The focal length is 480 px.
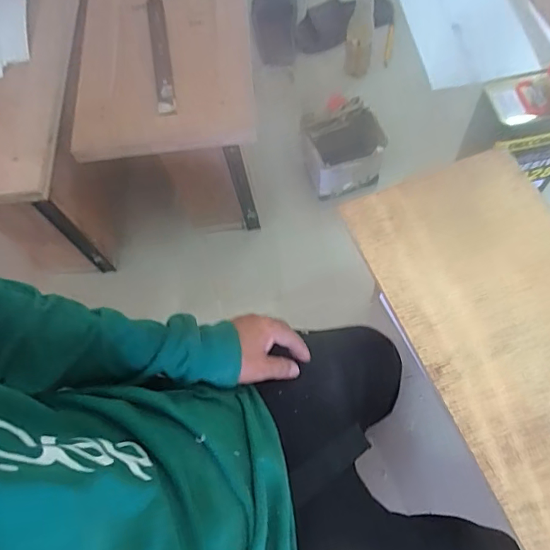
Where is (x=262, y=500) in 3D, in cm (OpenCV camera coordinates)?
(-1.1, 20.6, 42.1)

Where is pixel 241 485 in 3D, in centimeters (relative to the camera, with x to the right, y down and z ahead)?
(-3.0, 19.2, 42.3)

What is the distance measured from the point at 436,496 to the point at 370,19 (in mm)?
848

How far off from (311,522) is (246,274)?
0.542 meters

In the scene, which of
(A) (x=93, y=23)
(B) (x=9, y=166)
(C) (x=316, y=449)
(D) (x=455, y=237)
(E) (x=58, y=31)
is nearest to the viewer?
(C) (x=316, y=449)

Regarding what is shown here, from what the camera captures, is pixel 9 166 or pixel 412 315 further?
pixel 9 166

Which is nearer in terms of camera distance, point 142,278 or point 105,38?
point 105,38

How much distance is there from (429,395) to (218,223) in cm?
48.1

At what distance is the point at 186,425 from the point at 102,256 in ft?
1.606

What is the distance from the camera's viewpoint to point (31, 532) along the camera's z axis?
24.5cm

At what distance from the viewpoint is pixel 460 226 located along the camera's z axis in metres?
0.582

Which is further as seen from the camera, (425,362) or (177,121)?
(177,121)

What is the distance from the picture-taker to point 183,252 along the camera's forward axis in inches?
36.54

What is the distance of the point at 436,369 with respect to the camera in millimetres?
509

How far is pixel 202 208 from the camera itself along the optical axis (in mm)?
886

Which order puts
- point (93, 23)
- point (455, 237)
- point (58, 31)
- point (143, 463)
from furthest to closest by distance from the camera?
point (93, 23) > point (58, 31) > point (455, 237) > point (143, 463)

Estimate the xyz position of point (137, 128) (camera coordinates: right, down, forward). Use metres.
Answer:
(-0.180, -0.191, 0.682)

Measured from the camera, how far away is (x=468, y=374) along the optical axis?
1.646ft

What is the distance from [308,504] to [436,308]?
0.257m

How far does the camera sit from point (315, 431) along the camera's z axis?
0.509 meters

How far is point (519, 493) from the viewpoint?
44.0 cm

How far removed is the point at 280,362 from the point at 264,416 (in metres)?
0.069

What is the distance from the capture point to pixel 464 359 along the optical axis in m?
0.510
